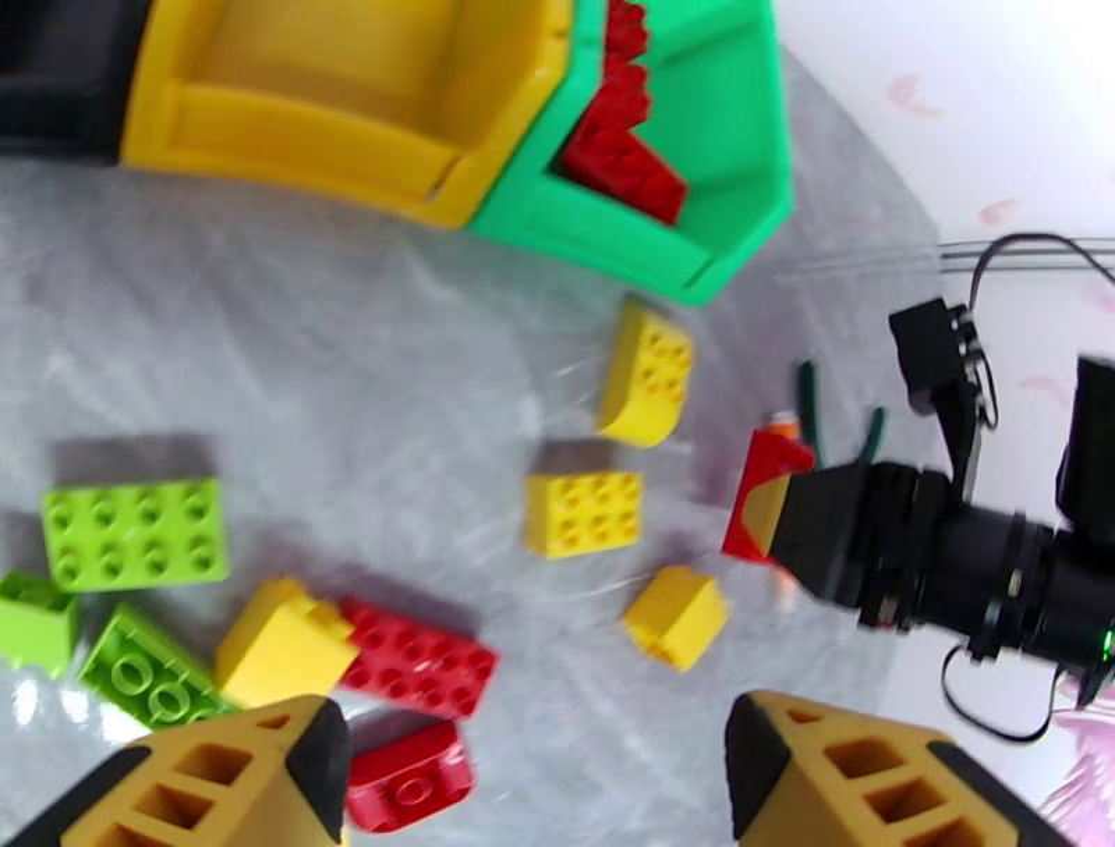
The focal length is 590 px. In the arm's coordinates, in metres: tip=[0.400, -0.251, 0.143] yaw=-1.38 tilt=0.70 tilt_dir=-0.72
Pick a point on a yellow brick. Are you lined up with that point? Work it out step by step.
Yellow brick: at (652, 360)
Going straight down, the gripper lands at: (338, 545)
Offset right in the image ≈ 0.134 m
Offset up in the image ≈ 0.070 m
Image right, in the arm's axes = (cos(yaw), sin(yaw)) = (cos(-1.38), sin(-1.38)) = (0.190, -0.982)
Image up, in the arm's axes = (-sin(yaw), cos(yaw)) = (0.982, 0.190)
Move = offset right · image right + offset up · image up = 0.134 · (0.190, -0.982) + 0.070 · (0.982, 0.190) = (0.094, -0.118) m
Target = tip + move = (0.400, -0.251) + (0.094, -0.118) = (0.494, -0.369) m
Distance to move = √(0.094² + (-0.118)²) = 0.151 m
Lined up (within 0.02 m)? 0.151 ≥ 0.02, so no
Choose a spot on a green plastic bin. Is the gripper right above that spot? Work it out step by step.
Green plastic bin: at (718, 107)
Going straight down, the gripper lands at: (338, 545)
Offset right in the image ≈ 0.158 m
Offset up in the image ≈ 0.195 m
Image right, in the arm's axes = (cos(yaw), sin(yaw)) = (cos(-1.38), sin(-1.38)) = (0.190, -0.982)
Image up, in the arm's axes = (-sin(yaw), cos(yaw)) = (0.982, 0.190)
Move = offset right · image right + offset up · image up = 0.158 · (0.190, -0.982) + 0.195 · (0.982, 0.190) = (0.222, -0.118) m
Target = tip + move = (0.400, -0.251) + (0.222, -0.118) = (0.622, -0.369) m
Distance to move = √(0.222² + (-0.118)²) = 0.251 m
Lined up (within 0.02 m)? 0.251 ≥ 0.02, so no
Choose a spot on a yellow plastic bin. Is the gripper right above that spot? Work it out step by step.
Yellow plastic bin: at (396, 107)
Going straight down, the gripper lands at: (338, 545)
Offset right in the image ≈ 0.017 m
Offset up in the image ≈ 0.167 m
Image right, in the arm's axes = (cos(yaw), sin(yaw)) = (cos(-1.38), sin(-1.38)) = (0.190, -0.982)
Image up, in the arm's axes = (-sin(yaw), cos(yaw)) = (0.982, 0.190)
Move = offset right · image right + offset up · image up = 0.017 · (0.190, -0.982) + 0.167 · (0.982, 0.190) = (0.167, 0.015) m
Target = tip + move = (0.400, -0.251) + (0.167, 0.015) = (0.567, -0.236) m
Distance to move = √(0.167² + 0.015²) = 0.168 m
Lined up (within 0.02 m)? 0.168 ≥ 0.02, so no
